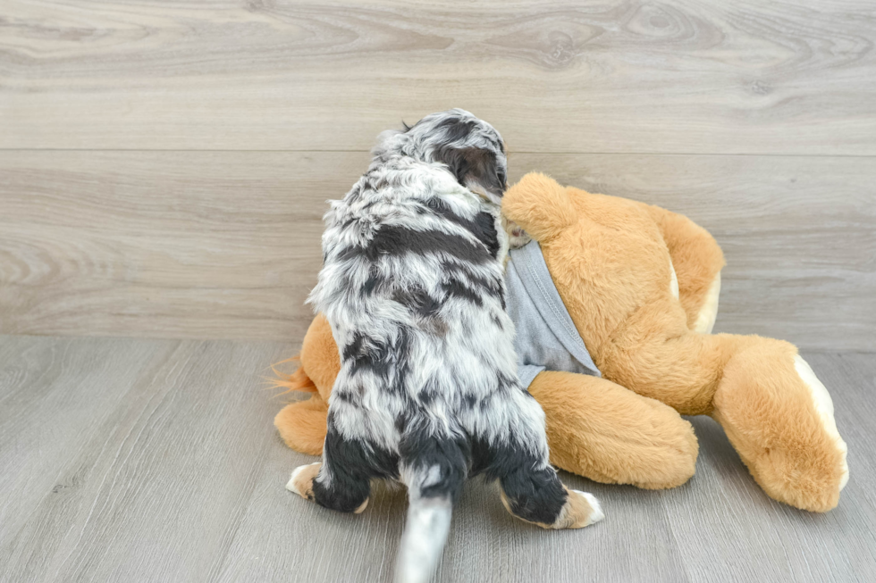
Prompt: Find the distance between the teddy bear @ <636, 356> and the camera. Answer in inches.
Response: 23 inches

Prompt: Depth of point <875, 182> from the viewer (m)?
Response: 0.71 metres

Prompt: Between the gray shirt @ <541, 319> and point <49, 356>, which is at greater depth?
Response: Point <49, 356>

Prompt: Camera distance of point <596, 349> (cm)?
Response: 60 centimetres

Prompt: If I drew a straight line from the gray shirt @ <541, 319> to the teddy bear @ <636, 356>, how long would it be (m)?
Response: 0.07 metres

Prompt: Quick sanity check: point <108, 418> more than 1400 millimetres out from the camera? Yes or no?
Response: No

